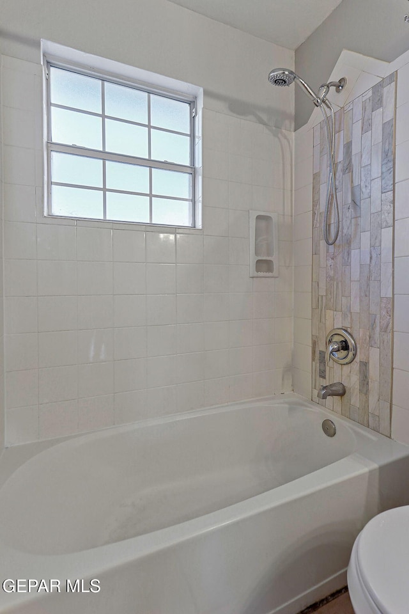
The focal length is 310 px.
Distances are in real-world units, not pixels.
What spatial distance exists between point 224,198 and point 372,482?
1.57 meters

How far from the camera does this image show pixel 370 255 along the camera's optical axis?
1.52 meters

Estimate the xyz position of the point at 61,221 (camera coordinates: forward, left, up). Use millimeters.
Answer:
(1460, 683, 406)

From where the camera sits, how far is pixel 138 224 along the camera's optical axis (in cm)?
160

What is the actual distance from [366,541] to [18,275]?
1.60 metres

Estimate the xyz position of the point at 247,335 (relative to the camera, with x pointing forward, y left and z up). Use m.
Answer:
(1.92, -0.27, -0.18)

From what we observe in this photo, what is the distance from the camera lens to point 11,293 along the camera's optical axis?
1392mm

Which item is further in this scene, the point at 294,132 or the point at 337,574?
the point at 294,132

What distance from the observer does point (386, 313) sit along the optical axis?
1.45m

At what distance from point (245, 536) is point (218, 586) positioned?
6.4 inches

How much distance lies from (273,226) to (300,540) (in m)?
1.60

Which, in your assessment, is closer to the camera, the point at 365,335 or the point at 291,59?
the point at 365,335

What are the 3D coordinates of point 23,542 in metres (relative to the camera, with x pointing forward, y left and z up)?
(1.01, 0.60, -0.78)

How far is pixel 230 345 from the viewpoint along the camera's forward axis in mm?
1873

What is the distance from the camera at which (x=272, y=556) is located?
1.04 meters

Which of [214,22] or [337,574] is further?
[214,22]

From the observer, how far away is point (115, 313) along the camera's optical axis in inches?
62.5

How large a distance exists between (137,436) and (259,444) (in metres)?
0.72

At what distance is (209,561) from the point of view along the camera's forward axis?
3.04 ft

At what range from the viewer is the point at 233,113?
1.82 meters

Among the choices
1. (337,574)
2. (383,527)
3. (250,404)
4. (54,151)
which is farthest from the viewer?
(250,404)

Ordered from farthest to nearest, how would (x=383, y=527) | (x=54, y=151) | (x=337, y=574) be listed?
(x=54, y=151) → (x=337, y=574) → (x=383, y=527)

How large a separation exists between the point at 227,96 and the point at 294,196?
0.72m
